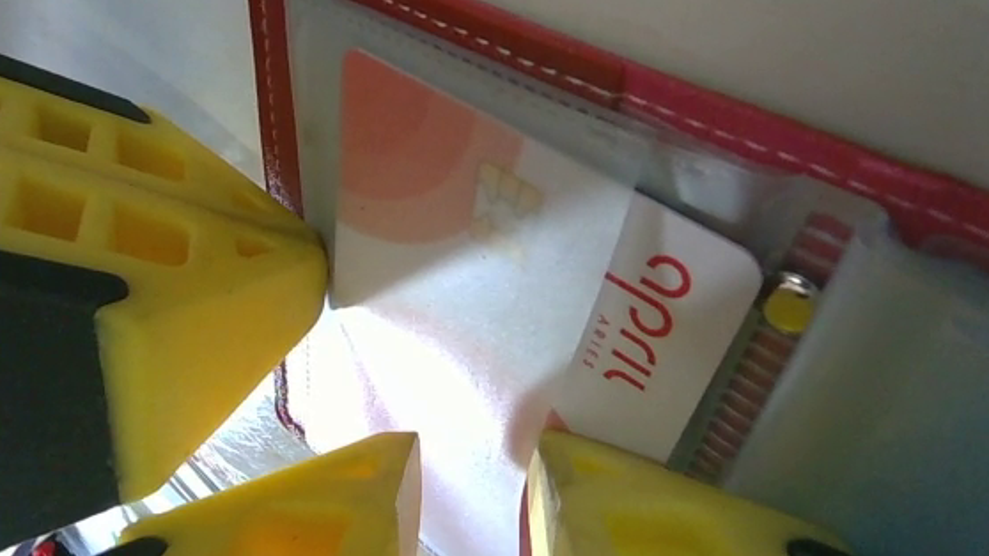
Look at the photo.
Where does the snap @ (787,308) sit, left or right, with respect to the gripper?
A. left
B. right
B
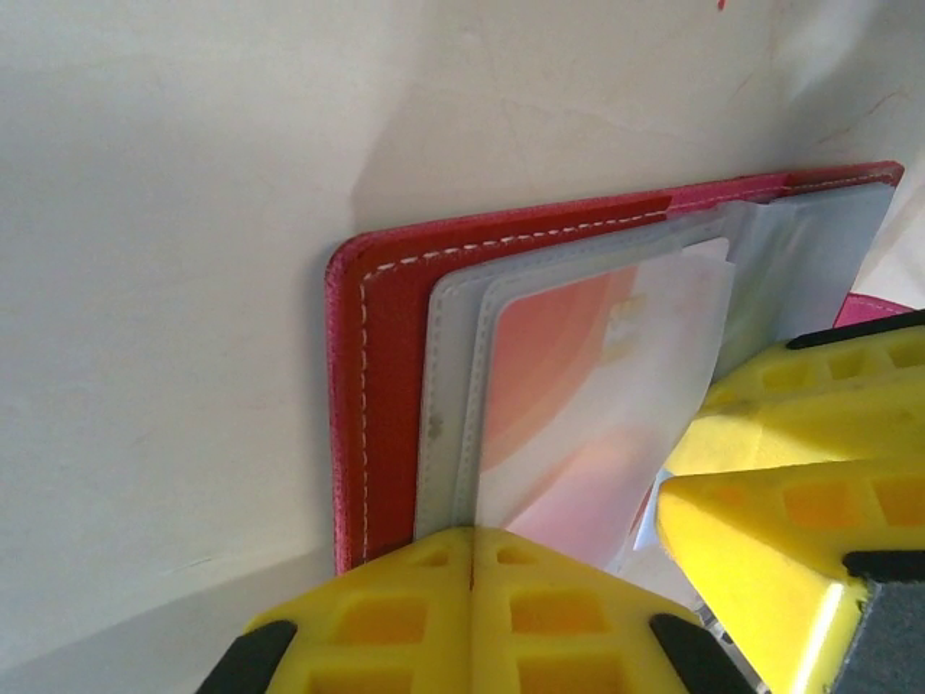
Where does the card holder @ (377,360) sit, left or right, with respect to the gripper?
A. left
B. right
A
